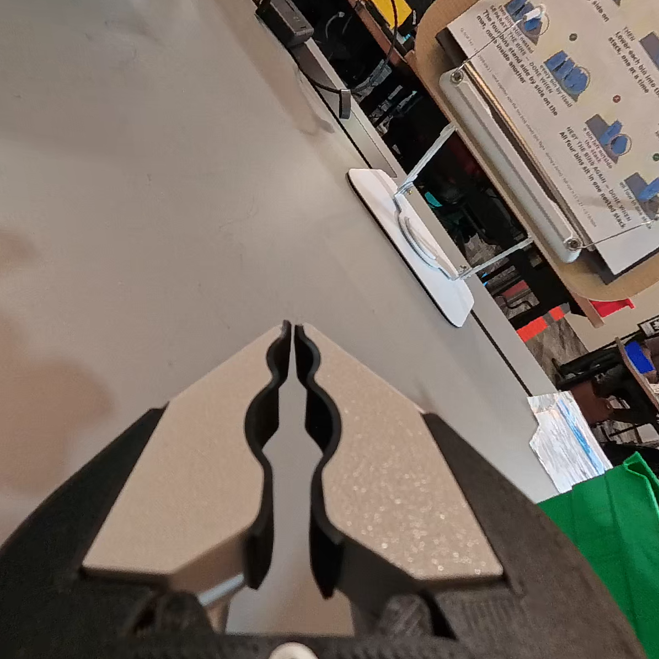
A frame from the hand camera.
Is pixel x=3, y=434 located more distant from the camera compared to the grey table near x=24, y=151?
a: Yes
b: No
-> b
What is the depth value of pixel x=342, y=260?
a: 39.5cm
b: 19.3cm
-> a
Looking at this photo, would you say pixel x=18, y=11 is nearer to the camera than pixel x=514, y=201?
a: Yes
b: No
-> a
